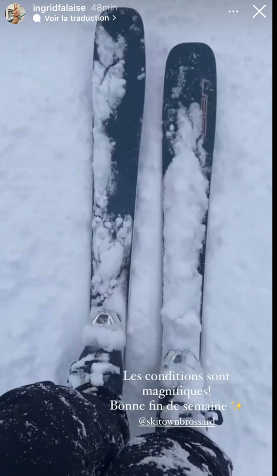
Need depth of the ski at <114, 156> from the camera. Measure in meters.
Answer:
roughly 1.32 m
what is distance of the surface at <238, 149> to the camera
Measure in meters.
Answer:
roughly 1.36 m
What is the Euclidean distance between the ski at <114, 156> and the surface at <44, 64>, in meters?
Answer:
roughly 0.30 m
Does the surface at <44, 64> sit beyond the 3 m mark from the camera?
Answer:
no
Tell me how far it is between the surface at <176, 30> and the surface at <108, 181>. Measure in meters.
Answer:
roughly 0.42 m
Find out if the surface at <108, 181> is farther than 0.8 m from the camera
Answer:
yes
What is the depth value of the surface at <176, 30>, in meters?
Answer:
roughly 1.39 m
